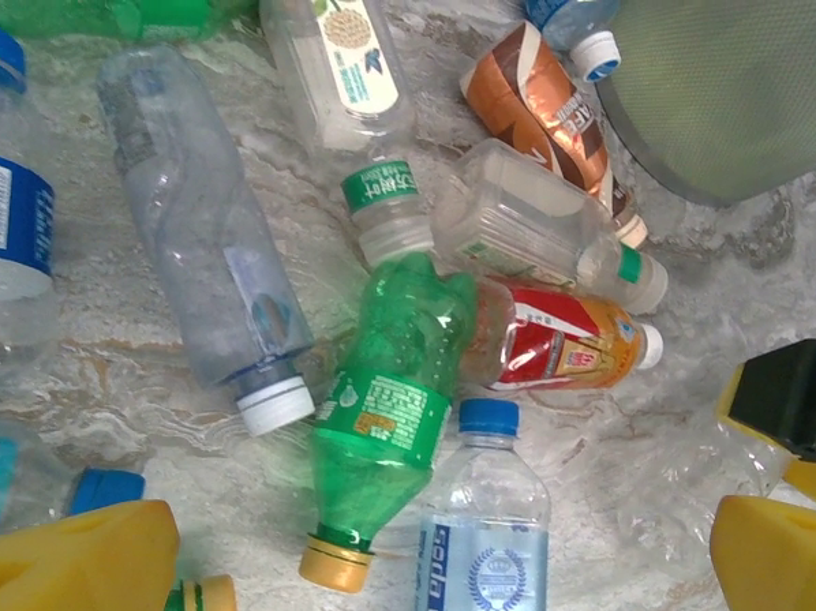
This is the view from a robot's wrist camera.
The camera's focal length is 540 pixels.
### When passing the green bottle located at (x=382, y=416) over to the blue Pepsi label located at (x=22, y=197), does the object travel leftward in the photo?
Yes

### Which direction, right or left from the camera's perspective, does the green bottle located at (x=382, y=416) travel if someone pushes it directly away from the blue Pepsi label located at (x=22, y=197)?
Right

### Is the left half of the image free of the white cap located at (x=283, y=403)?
No

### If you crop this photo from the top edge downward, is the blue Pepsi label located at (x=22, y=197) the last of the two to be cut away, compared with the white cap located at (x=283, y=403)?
No

